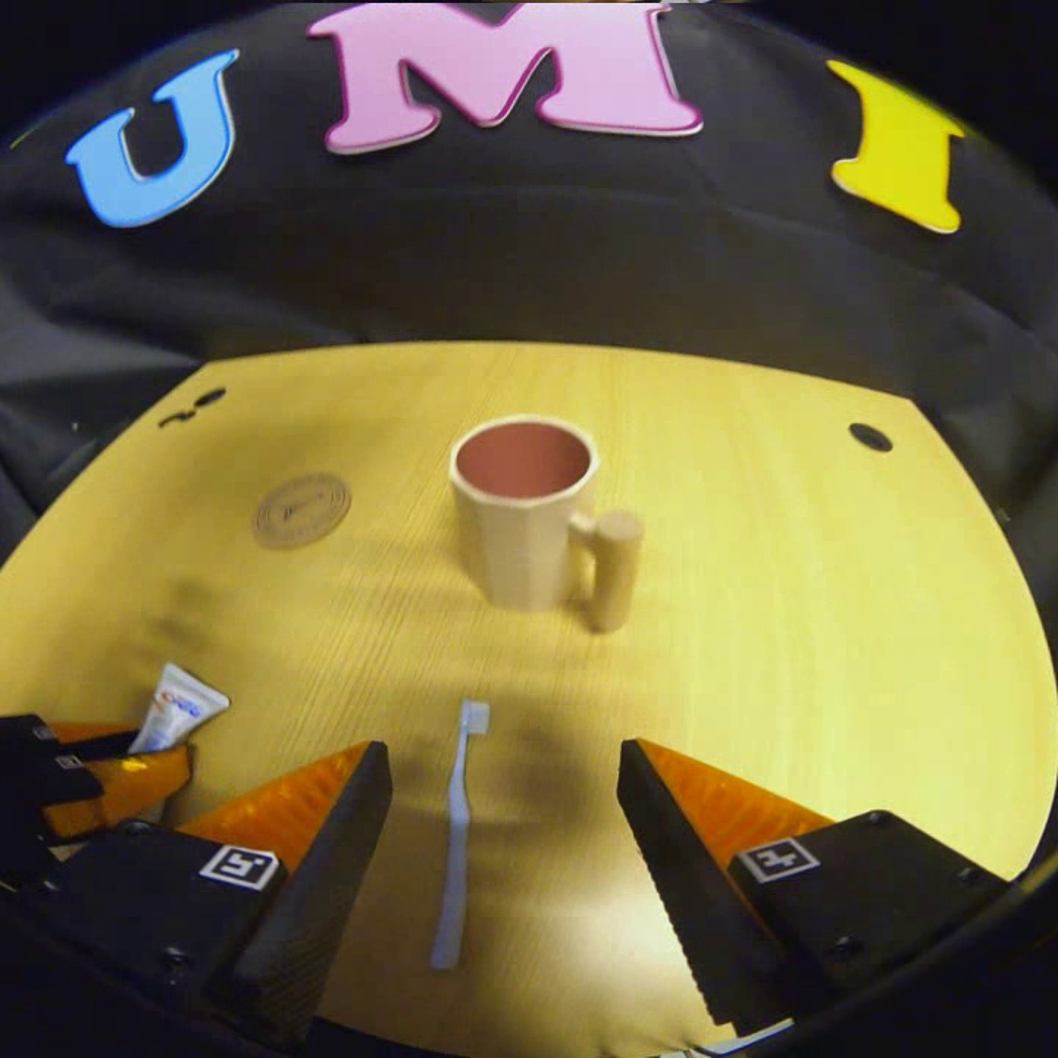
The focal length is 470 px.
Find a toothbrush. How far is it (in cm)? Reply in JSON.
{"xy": [451, 898], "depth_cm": 16.3}
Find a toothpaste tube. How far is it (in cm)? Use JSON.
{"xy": [190, 703], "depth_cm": 24.1}
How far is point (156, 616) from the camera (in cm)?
31.0
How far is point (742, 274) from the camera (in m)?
0.386
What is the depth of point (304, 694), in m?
0.253
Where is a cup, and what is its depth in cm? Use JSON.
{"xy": [523, 460], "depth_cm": 27.3}
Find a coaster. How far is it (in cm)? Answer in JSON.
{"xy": [307, 504], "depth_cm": 37.8}
